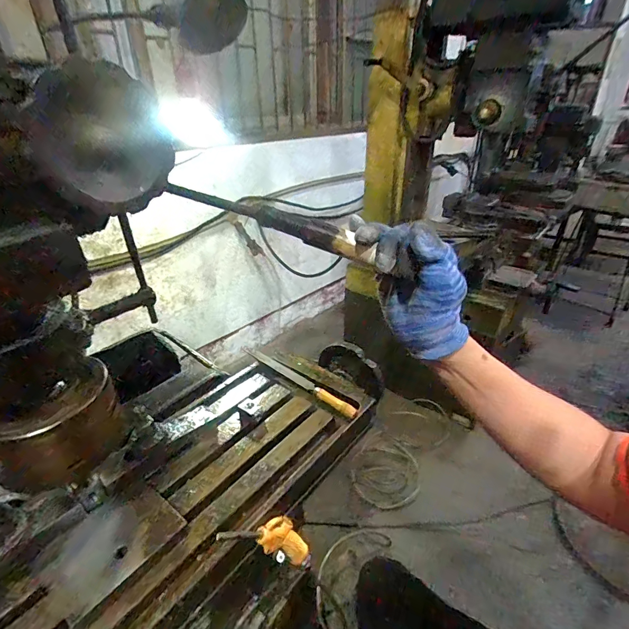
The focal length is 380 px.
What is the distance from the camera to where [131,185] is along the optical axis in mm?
302

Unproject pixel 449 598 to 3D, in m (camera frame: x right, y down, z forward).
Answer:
(0.419, 0.881, 1.185)

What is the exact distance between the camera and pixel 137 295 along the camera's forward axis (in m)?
0.42

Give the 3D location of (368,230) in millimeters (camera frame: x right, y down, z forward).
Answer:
(47, -74, 333)

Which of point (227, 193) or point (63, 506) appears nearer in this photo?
point (63, 506)

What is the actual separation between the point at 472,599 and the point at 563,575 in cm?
30.6

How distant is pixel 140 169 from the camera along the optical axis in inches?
11.85

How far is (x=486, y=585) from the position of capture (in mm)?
1205

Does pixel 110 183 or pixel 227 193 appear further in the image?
pixel 227 193

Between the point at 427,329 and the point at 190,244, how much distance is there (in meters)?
1.61

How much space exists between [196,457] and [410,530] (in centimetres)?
109.9

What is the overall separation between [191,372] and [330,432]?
26.8 cm

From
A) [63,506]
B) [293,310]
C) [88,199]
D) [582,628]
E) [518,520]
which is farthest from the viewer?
[293,310]

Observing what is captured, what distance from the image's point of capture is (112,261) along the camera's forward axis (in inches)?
58.90

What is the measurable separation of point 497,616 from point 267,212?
139.8cm

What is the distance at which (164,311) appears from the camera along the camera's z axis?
1.78 m

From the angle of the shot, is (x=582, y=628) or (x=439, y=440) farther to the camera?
(x=439, y=440)

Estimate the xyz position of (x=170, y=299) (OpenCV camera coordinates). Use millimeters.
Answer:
(-672, -70, 1779)

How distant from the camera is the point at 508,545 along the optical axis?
129.9cm

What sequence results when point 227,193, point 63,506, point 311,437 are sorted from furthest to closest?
point 227,193
point 311,437
point 63,506

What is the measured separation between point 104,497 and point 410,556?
1159mm

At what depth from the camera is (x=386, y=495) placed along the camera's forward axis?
1457 mm

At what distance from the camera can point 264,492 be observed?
1.687ft
